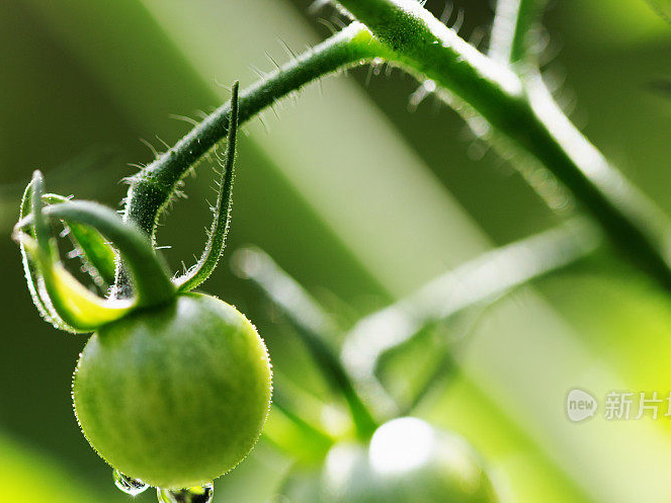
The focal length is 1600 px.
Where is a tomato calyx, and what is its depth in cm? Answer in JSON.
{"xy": [108, 253], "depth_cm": 10.3}
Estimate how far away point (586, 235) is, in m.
0.129
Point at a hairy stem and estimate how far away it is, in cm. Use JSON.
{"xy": [248, 105], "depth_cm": 10.3}
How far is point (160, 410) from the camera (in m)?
0.101
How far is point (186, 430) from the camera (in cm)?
10.2
